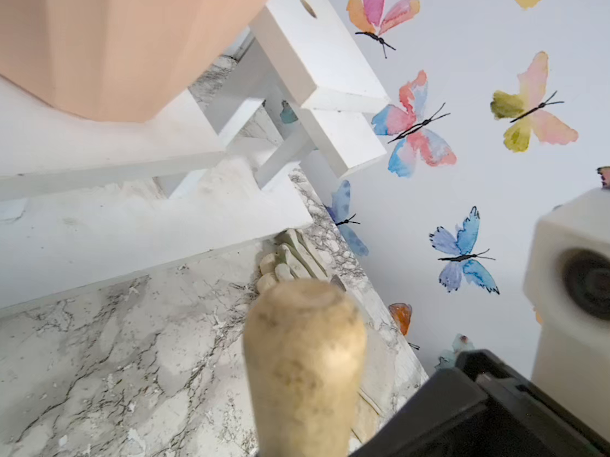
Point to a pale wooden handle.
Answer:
(304, 390)

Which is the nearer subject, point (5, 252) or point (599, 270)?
point (599, 270)

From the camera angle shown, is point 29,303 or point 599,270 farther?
point 29,303

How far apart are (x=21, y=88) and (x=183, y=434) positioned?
25.4 centimetres

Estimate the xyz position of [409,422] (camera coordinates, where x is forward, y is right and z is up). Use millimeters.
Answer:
(116, 34, -60)

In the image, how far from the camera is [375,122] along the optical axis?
27.51 inches

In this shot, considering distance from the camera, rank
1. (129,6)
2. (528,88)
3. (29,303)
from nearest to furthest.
(129,6)
(29,303)
(528,88)

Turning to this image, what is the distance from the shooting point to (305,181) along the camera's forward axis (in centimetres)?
69.4

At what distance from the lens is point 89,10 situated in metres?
0.135

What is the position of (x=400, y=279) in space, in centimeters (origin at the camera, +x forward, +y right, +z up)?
(74.2, 19.2, -10.0)

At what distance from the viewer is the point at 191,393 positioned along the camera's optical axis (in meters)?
0.316

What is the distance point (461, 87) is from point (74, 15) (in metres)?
0.606

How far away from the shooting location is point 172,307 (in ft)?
1.150

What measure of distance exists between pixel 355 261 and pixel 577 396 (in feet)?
1.884

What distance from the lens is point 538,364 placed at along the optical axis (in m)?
0.120

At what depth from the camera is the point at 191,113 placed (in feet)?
0.806

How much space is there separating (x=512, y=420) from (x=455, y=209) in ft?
1.960

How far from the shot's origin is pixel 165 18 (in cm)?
14.5
